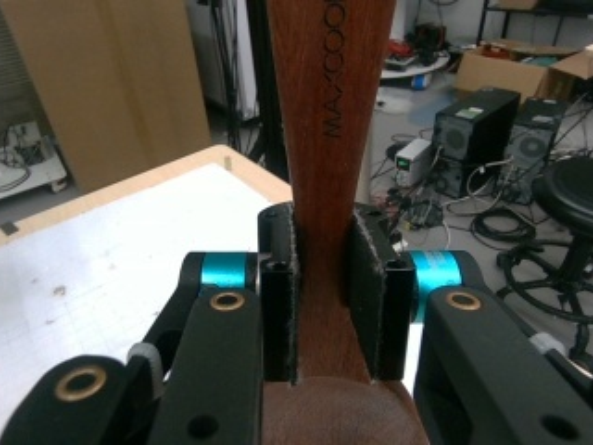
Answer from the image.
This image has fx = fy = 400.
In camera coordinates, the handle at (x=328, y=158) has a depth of 8.1 centimetres.
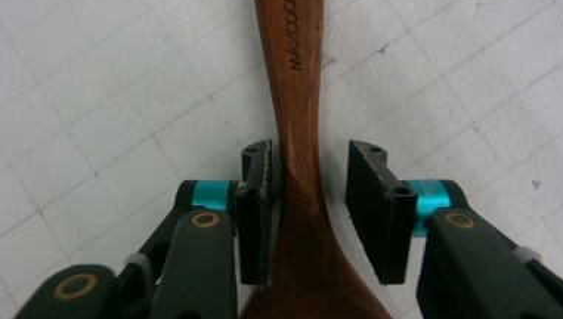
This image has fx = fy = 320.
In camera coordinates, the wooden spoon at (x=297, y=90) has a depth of 8.8 centimetres.
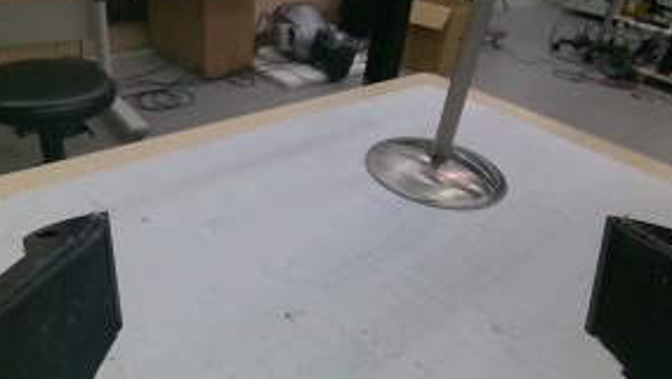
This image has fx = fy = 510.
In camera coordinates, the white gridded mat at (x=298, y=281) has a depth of 37.9 centimetres.
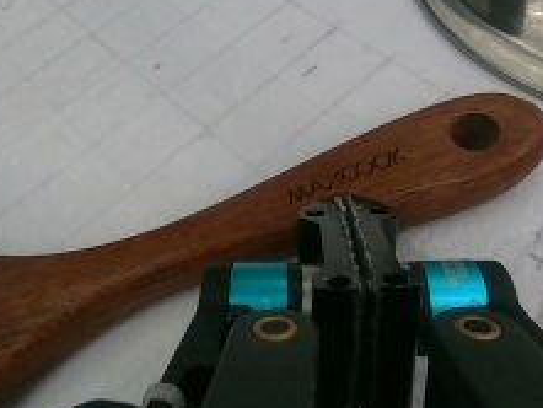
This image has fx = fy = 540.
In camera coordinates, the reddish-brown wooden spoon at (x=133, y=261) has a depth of 11.0 centimetres.
